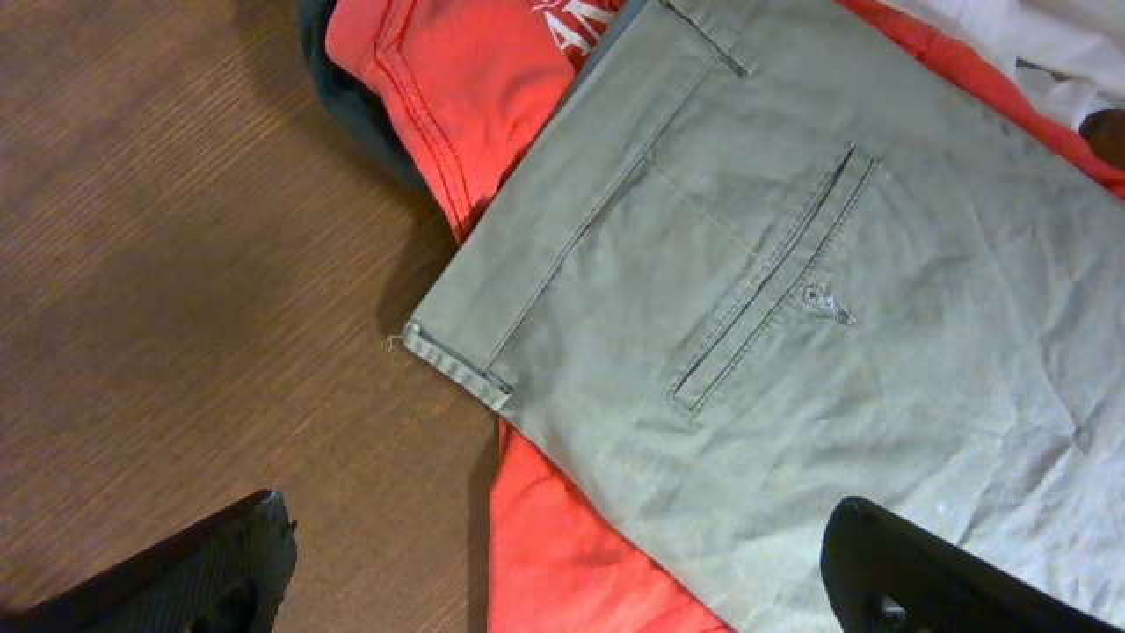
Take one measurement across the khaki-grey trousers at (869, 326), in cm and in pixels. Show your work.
Real size ≈ 25.2 cm
Opposite edges: (685, 585), (1013, 126)
Size in the image = √((1013 - 685)² + (585 - 126)²) = 564 px
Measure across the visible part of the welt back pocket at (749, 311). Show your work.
Real size ≈ 13.6 cm
Opposite edges: (677, 404), (870, 158)
Size in the image = √((870 - 677)² + (404 - 158)²) = 313 px
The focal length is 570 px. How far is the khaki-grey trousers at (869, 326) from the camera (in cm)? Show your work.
Distance = focal length · real size / size in the image = 570 · 25.2 / 564 = 25.5 cm
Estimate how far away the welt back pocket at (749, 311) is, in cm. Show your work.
Distance = focal length · real size / size in the image = 570 · 13.6 / 313 = 24.8 cm
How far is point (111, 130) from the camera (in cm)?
24.7
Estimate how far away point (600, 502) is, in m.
0.23
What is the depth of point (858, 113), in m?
0.25
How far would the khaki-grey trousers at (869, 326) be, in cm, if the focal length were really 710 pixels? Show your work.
Distance = focal length · real size / size in the image = 710 · 25.2 / 564 = 31.7 cm
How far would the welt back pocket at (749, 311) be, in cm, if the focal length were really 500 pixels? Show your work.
Distance = focal length · real size / size in the image = 500 · 13.6 / 313 = 21.7 cm
